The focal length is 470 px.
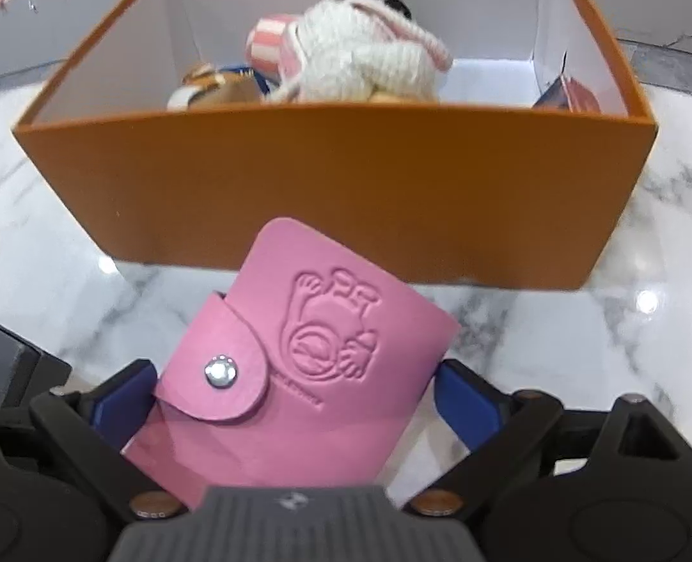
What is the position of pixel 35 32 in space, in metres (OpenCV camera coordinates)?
(-1.024, -0.827, 1.195)

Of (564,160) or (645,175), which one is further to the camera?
(645,175)

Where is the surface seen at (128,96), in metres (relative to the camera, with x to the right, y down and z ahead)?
(-0.148, -0.127, 0.288)

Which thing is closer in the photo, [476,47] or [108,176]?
[108,176]

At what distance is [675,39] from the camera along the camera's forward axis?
0.96 metres

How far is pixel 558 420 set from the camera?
84 mm

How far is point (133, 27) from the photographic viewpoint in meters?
0.28

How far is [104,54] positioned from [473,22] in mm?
267

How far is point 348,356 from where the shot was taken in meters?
0.13

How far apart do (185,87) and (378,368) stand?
0.24 metres

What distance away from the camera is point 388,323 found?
5.12 inches

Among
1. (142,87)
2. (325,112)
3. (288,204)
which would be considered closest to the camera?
(325,112)

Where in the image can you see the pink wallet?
[298,366]

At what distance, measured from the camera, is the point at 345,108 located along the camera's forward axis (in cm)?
15.9

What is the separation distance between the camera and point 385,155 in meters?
0.17

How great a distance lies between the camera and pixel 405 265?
237 millimetres

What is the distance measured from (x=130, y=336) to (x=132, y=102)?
0.17 meters

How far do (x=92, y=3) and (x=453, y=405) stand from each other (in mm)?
1525
